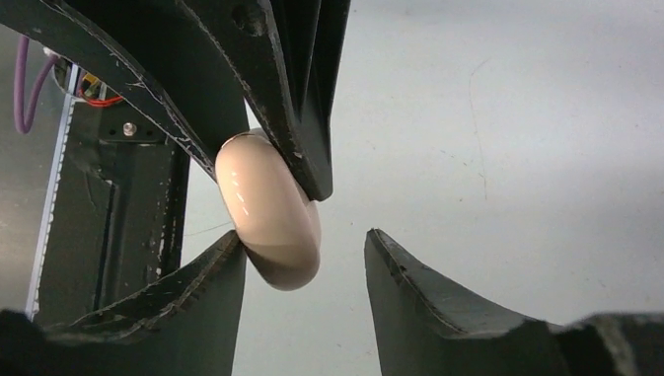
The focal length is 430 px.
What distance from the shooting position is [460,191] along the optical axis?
44.8cm

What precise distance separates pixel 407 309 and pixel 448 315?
0.047 ft

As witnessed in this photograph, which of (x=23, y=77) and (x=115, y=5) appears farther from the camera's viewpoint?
(x=23, y=77)

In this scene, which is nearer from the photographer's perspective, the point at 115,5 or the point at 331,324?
the point at 115,5

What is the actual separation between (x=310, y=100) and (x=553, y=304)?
0.38 metres

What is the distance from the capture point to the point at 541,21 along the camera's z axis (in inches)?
19.84

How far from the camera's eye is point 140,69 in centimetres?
11.6

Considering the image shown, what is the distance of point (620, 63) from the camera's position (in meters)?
0.49

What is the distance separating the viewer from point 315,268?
0.487ft

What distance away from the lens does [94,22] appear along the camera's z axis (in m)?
0.10

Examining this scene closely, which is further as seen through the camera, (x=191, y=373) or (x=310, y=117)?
(x=310, y=117)

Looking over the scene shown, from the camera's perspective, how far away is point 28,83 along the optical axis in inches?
17.83

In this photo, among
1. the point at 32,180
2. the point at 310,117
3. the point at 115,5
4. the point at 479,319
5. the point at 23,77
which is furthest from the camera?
the point at 32,180

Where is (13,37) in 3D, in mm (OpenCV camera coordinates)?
(-371, -175, 468)

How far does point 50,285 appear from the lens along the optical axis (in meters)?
0.40

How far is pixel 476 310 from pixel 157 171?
1.367 ft

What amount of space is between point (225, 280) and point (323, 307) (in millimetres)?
316

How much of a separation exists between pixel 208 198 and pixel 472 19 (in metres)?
0.36

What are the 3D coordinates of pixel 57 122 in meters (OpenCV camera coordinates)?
(-0.302, -0.072, 0.446)

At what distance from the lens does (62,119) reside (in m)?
0.45

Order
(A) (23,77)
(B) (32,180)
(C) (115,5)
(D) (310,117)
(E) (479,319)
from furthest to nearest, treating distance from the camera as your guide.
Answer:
(B) (32,180) > (A) (23,77) > (D) (310,117) > (C) (115,5) > (E) (479,319)

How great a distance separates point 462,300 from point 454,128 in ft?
1.32

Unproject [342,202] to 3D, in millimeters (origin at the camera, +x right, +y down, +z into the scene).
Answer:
(10, 15, 439)
